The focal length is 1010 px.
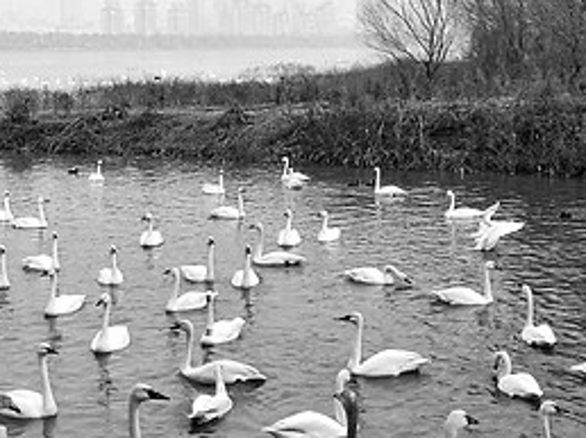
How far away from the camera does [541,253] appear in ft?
71.1

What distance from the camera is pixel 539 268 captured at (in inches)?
795

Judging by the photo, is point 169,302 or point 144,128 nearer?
point 169,302

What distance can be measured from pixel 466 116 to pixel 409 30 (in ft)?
41.6

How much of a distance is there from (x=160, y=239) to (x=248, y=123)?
18282 millimetres

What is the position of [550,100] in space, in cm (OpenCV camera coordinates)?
(886, -403, 3401)

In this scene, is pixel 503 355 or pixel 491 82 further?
pixel 491 82

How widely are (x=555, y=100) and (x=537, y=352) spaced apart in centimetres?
2086

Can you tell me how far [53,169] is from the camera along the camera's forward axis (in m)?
39.4

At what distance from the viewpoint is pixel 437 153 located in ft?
116

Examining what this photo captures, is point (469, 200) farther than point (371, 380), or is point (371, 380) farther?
point (469, 200)

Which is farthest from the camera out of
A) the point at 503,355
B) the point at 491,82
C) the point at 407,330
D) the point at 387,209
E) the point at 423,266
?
the point at 491,82

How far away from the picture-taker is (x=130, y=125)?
4433 cm

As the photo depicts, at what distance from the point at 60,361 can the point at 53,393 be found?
1651 millimetres

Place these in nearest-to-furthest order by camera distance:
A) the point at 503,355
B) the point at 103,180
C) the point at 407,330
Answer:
the point at 503,355, the point at 407,330, the point at 103,180

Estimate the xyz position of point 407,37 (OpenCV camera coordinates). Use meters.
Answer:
(5.42, -8.65, 47.65)

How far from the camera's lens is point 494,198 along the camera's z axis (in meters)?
28.8

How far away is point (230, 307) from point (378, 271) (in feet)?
9.52

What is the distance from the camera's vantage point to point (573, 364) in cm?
1407

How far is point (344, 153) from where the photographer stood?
37.4 metres

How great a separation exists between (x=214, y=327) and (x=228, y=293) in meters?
3.67

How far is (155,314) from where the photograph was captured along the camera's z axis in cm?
1803

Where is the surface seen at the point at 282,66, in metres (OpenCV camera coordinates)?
(-0.59, -8.88, 59.32)
